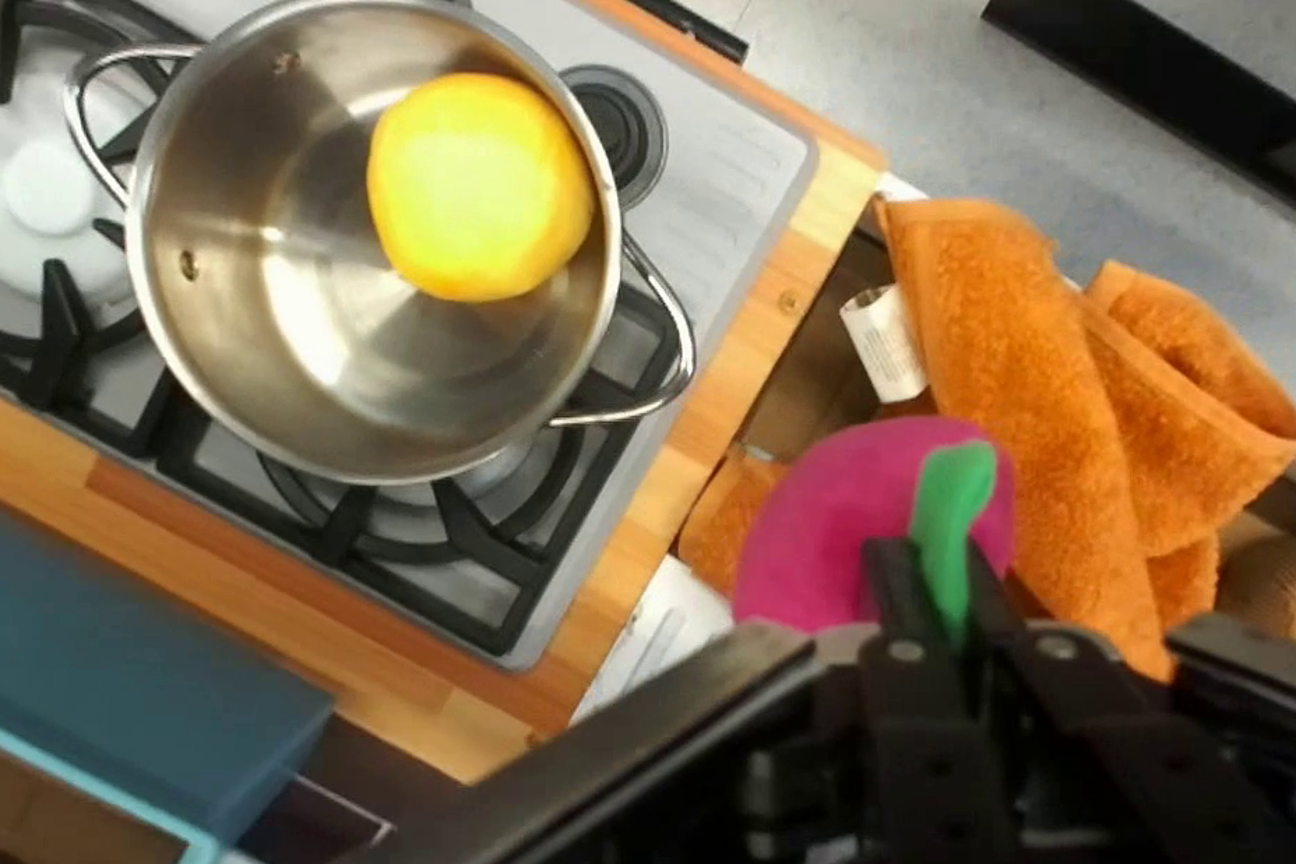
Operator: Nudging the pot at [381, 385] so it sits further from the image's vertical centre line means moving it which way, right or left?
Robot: Left.
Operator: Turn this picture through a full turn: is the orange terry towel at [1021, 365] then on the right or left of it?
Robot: Right.
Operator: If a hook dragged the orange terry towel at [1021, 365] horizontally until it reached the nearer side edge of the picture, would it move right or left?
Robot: Right.
